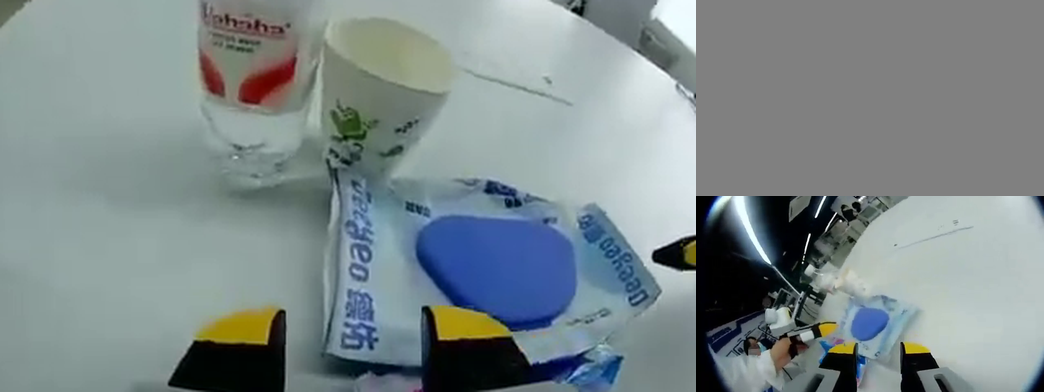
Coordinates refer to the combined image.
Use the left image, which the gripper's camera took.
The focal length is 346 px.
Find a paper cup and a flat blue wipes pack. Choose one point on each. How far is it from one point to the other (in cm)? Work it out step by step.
Paper cup: at (381, 107), depth ≈ 16.0 cm
Flat blue wipes pack: at (491, 266), depth ≈ 17.0 cm
Offset across the image ≈ 10.3 cm
Depth offset = 17.0 - 16.0 = 1.0 cm
Distance = √(offset across the image² + depth offset²) = √(10.3² + 1.0²) = 10.3 cm
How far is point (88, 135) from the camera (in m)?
0.181
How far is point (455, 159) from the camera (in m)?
0.249
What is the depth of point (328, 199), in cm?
19.8
